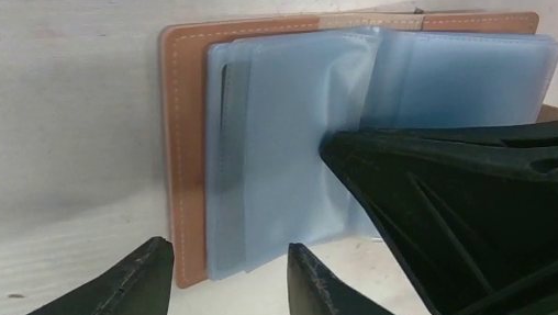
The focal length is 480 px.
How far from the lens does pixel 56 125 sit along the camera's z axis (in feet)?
0.469

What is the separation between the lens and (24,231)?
0.152 meters

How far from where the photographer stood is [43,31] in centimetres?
13.0

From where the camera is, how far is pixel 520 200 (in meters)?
0.149

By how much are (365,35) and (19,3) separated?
0.382 feet

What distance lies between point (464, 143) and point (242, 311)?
12.8 cm

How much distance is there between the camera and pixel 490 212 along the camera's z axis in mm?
157

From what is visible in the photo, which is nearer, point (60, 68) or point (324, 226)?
point (60, 68)

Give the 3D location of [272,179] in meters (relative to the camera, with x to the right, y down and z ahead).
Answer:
(-0.003, 0.009, 0.188)

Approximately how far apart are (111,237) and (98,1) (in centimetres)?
8.2

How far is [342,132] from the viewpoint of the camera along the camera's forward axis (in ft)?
0.626

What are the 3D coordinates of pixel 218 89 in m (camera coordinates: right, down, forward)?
(-0.021, -0.023, 0.163)

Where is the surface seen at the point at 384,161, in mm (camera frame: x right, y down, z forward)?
(38, 2, 176)

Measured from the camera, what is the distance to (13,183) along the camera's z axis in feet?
0.470

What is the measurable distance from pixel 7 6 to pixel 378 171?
0.427 ft

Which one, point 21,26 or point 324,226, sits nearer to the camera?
point 21,26

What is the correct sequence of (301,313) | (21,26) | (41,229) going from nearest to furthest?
1. (301,313)
2. (21,26)
3. (41,229)

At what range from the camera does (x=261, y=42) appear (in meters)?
0.163

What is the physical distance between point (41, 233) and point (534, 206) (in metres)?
0.158

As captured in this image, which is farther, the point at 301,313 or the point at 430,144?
the point at 430,144

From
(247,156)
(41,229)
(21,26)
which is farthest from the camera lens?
(247,156)

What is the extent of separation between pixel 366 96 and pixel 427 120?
2.9 centimetres

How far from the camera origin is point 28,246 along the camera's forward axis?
15.4cm
